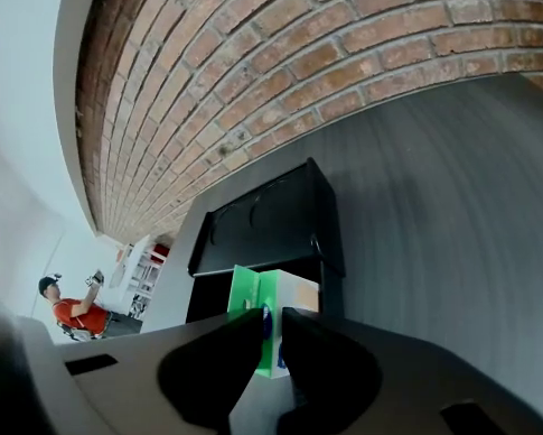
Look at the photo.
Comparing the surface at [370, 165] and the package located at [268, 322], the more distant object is the surface at [370, 165].
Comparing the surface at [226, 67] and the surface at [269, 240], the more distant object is the surface at [226, 67].
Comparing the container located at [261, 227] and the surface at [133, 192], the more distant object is the surface at [133, 192].
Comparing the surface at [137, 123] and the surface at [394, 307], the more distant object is the surface at [137, 123].
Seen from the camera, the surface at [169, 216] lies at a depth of 108.3 cm.
